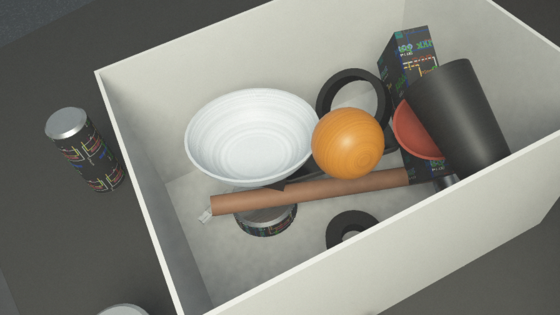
nearer the camera? point <352, 207> or the bowl located at <251, 137>
Answer: the bowl located at <251, 137>
Is it the case that the cup located at <458, 117> is closer to the camera than the can located at <85, 149>? True or false?
Answer: true
Checking: how far is point <192, 33> from my camera right now?
Answer: roughly 49.3 centimeters
Report the depth value at point <364, 112>.
Answer: roughly 40.5 centimeters
Do you think point <197, 178> or point <430, 280> is closer to the camera?
Answer: point <430, 280>
camera to point <420, 244> distance pls
Answer: roughly 39.9 centimeters
In this picture, how far from the camera is point <224, 249>?
Answer: roughly 57.4 centimeters
